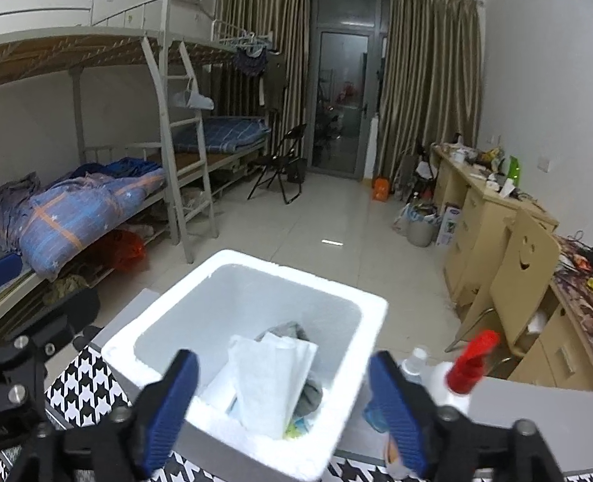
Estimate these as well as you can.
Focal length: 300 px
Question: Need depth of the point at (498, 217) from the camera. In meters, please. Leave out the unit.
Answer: 1.350

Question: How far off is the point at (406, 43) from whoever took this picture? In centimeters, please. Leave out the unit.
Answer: 268.4

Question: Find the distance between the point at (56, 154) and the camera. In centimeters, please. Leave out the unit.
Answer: 165.4

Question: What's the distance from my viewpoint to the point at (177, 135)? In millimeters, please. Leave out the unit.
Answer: 2928

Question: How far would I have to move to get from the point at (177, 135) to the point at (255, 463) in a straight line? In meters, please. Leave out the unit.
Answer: 3.340

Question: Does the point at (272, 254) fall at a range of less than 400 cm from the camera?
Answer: Yes.

